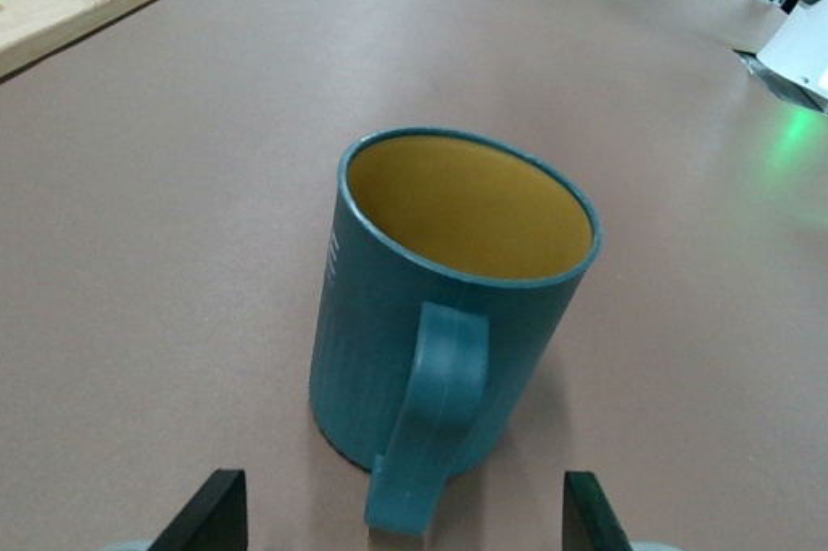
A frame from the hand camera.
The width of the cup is 6.8 cm.
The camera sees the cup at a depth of 23.0 cm.
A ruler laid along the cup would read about 11.6 cm.
